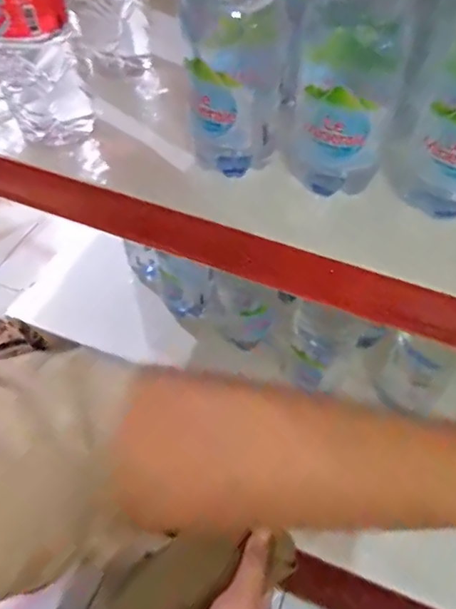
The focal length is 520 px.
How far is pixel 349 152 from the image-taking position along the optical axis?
0.33 meters

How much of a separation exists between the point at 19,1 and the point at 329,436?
30.4cm

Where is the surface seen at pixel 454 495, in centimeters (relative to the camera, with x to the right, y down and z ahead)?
(10.5, 8.7, 24.5)

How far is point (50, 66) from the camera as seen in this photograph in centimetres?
36.8

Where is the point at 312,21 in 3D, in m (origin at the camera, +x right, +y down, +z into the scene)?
(0.051, -0.171, 0.288)

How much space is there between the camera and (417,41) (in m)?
0.30

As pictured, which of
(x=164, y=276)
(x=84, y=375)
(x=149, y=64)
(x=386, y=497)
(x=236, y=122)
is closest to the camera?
(x=386, y=497)

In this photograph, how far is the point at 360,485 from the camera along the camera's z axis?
0.833 feet

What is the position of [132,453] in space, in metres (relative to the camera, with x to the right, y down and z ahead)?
(-0.044, 0.069, 0.266)

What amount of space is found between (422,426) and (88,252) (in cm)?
53.1

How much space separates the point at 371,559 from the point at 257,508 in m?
0.71

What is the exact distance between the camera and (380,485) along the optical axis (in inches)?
9.95

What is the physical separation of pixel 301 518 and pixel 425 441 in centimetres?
6.9

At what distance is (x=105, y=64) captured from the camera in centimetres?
42.7

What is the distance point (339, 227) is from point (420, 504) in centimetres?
27.0

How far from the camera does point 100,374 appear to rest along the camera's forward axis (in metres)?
0.29

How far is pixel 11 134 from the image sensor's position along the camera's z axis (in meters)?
0.41

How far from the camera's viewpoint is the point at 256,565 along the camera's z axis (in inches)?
17.90

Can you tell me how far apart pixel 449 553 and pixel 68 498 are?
2.512ft

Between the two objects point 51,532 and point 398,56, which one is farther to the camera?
point 398,56

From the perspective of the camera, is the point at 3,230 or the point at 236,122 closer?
the point at 236,122

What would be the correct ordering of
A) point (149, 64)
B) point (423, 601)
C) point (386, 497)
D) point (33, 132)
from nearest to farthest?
1. point (386, 497)
2. point (33, 132)
3. point (149, 64)
4. point (423, 601)
